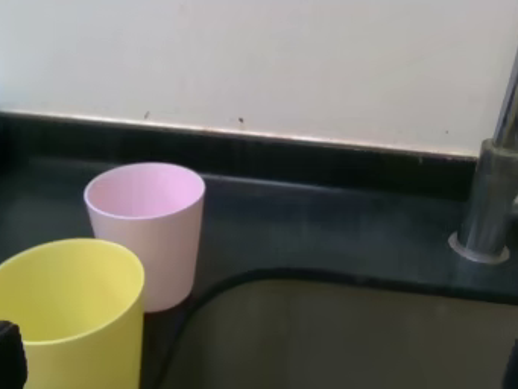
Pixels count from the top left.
> What about the pink cup at (146, 230), within 30 centimeters of the jaw tips?
yes
